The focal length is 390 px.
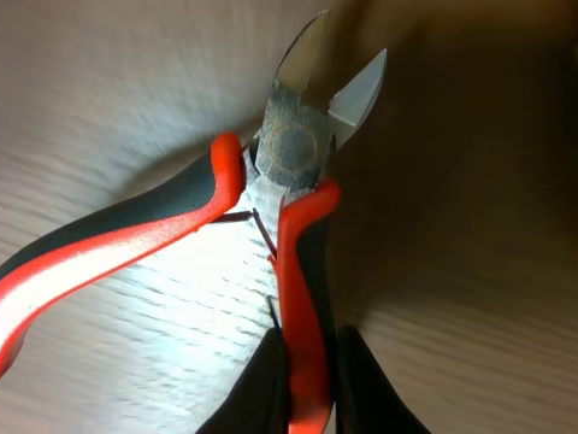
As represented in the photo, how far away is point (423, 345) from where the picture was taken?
4.32 inches

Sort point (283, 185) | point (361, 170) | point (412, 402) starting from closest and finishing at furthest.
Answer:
point (283, 185) < point (361, 170) < point (412, 402)

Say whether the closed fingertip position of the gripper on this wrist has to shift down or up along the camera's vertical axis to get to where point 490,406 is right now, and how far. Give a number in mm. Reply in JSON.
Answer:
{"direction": "down", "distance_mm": 23}

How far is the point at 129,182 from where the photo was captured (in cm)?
10.3

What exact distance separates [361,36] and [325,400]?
77 mm

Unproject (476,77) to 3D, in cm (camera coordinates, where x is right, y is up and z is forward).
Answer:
(4.0, 3.0, 8.1)

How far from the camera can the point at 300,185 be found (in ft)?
0.233

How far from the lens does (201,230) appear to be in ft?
0.346

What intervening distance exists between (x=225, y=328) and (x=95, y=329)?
0.141 feet

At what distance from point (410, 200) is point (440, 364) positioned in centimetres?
5.2

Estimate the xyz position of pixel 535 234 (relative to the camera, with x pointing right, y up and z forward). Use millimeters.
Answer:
(60, -4, 92)

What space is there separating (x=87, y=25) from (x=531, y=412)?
0.519 ft

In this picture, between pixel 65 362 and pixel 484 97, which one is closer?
pixel 484 97

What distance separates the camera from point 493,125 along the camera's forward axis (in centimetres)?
8.4

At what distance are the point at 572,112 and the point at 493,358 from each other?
0.069 m

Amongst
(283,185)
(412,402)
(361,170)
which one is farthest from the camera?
(412,402)

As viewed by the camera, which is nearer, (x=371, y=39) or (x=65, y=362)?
(x=371, y=39)

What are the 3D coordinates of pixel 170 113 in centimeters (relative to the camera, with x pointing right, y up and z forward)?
(-2.8, 2.4, 9.4)

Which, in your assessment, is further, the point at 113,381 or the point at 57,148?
the point at 113,381

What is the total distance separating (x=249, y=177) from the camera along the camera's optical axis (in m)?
0.074

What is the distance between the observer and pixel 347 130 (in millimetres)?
74

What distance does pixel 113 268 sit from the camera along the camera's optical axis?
77 millimetres

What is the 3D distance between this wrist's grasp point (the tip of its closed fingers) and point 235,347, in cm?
3.3

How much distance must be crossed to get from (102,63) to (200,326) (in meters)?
0.075

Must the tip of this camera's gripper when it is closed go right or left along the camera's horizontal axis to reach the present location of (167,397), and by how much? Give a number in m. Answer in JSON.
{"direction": "left", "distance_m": 0.045}

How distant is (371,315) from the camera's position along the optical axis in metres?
0.108

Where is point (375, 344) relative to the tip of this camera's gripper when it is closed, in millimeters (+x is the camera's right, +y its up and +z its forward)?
(21, -2, 17)
